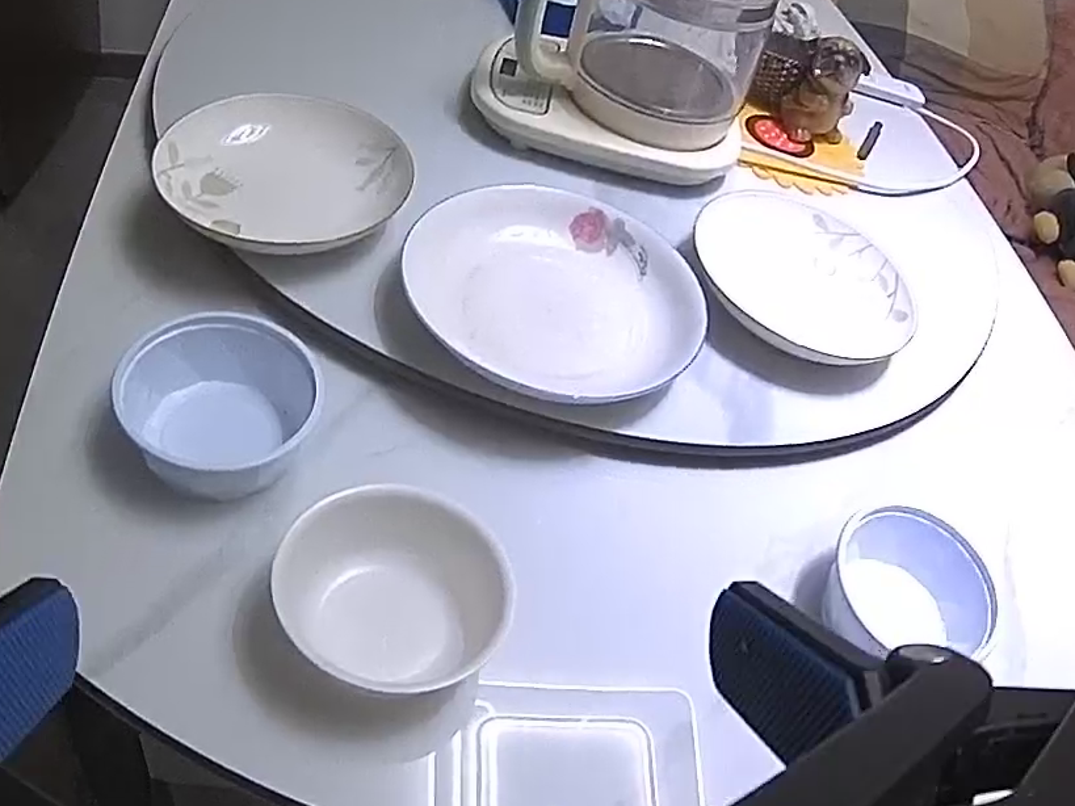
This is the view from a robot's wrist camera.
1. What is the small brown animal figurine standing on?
A yellow mat with scalloped edges
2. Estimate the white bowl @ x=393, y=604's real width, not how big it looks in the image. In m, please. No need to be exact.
0.12
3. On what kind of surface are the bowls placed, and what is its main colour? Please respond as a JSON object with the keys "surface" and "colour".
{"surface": "table", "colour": "white"}
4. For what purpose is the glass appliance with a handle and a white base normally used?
It is normally used for heating water or brewing hot drinks.
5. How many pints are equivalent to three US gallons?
24 US pints
